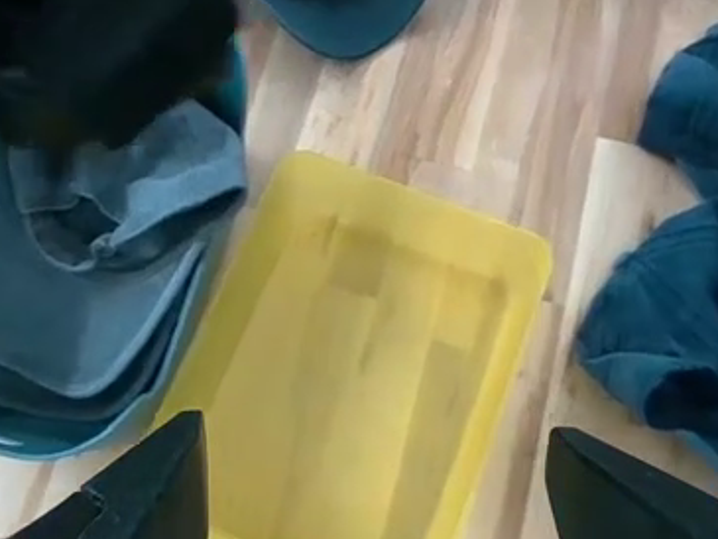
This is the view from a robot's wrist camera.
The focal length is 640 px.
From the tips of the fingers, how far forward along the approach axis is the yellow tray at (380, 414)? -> 30.1 centimetres.
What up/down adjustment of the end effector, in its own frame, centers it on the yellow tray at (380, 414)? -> Down 13.7 centimetres.
